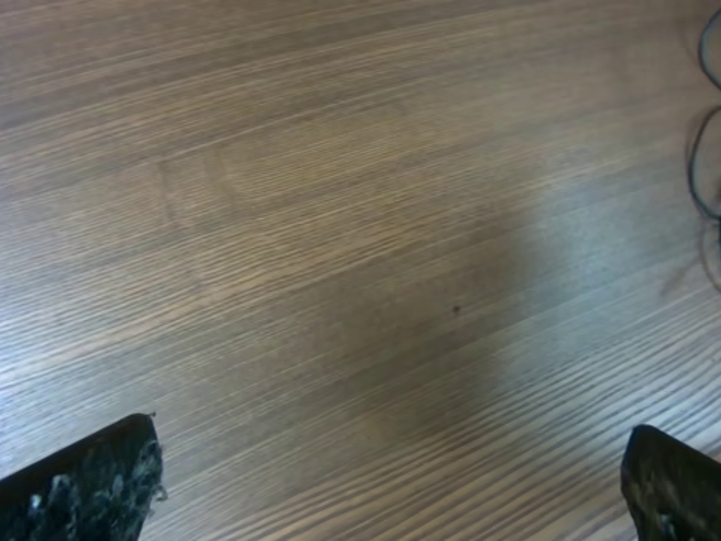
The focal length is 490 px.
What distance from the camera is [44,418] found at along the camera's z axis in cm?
28.0

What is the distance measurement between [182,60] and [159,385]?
20.3 centimetres

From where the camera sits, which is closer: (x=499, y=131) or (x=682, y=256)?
(x=499, y=131)

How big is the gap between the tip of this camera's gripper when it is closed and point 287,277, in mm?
230

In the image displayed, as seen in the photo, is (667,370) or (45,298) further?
(667,370)

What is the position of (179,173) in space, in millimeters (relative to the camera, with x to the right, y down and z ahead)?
(-112, -60, 311)

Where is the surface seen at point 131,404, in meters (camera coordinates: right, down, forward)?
(-0.131, 0.077, 0.289)

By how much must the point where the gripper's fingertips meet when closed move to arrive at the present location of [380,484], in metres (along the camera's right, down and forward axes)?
(0.007, 0.104, 0.219)

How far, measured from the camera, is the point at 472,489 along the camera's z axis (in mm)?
326

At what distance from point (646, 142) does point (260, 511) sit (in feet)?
1.336

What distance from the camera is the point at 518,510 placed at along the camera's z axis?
33.1cm

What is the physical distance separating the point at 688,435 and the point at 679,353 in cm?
6.5

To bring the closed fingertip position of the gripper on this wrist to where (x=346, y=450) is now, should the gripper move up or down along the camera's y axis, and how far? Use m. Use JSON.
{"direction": "down", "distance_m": 0.080}

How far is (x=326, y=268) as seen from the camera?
323mm

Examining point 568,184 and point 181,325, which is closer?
point 181,325

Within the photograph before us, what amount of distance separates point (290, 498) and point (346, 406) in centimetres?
6.4

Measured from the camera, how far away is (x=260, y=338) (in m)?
0.309

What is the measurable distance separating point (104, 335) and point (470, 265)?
0.776 ft

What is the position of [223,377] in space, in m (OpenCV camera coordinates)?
(-0.082, 0.065, 0.301)

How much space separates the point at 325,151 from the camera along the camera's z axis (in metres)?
0.333

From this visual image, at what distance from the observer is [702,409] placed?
374 mm

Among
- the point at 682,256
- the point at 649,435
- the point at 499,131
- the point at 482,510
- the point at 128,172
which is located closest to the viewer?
the point at 649,435

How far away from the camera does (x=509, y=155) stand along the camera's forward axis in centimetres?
36.3

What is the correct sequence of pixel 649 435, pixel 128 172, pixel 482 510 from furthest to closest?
1. pixel 482 510
2. pixel 128 172
3. pixel 649 435

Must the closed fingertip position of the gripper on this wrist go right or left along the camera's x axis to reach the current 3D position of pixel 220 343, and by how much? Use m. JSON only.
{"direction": "left", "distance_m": 0.091}

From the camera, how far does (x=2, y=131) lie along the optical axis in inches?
11.55

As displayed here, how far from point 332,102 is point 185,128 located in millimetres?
97
